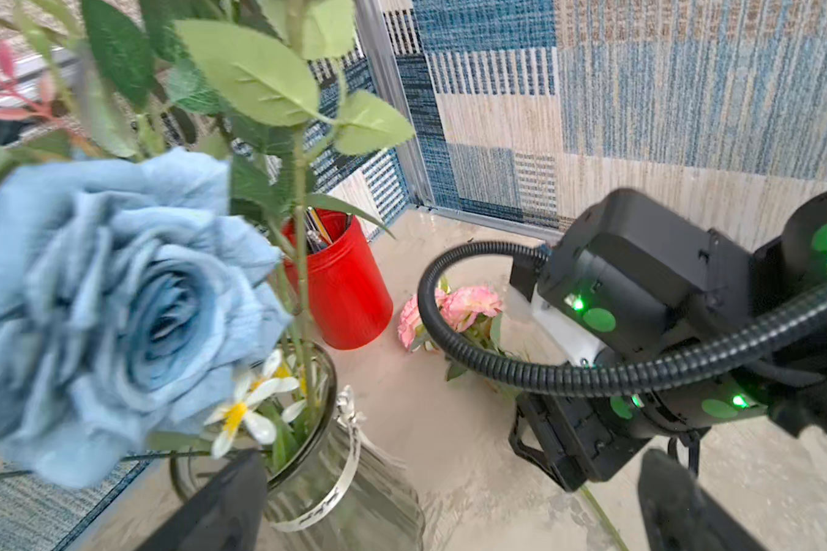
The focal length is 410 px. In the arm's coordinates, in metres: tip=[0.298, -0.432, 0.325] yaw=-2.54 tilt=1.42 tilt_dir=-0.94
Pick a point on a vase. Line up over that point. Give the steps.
Vase: at (348, 528)
Going straight down, the gripper lands: below the image
Offset right in the image ≈ -0.114 m
Offset up in the image ≈ 0.066 m
Image right, in the arm's axes = (cos(yaw), sin(yaw)) = (cos(-2.54), sin(-2.54)) = (-0.824, -0.566)
Image up, in the arm's axes = (-sin(yaw), cos(yaw)) = (0.566, -0.824)
Move = offset right * image right + offset up * image up = -0.114 * (-0.824, -0.566) + 0.066 * (0.566, -0.824) = (0.131, 0.010) m
Target = tip + move = (0.298, -0.432) + (0.131, 0.010) = (0.429, -0.422) m
Distance to move = sqrt(0.131^2 + 0.010^2) = 0.131 m
Already lined up (within 0.02 m)? 0.131 >= 0.02, so no
